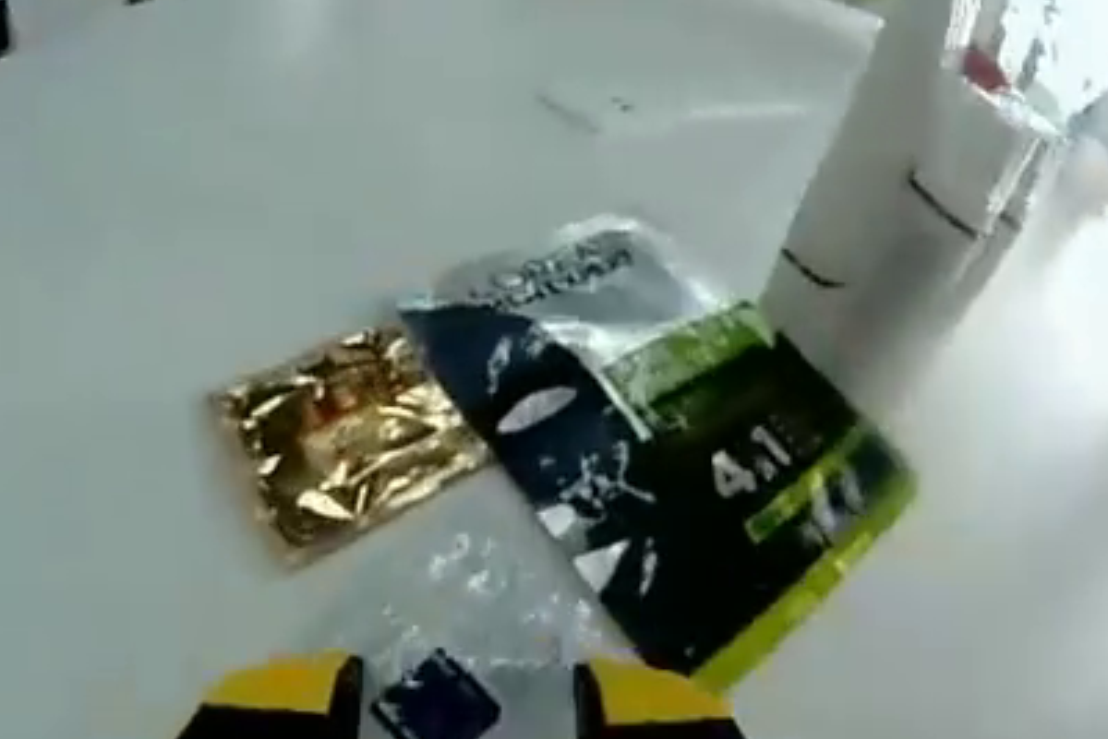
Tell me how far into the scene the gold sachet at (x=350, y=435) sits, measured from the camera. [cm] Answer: Around 16.1 cm.
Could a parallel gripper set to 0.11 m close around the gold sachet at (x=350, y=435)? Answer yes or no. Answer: yes
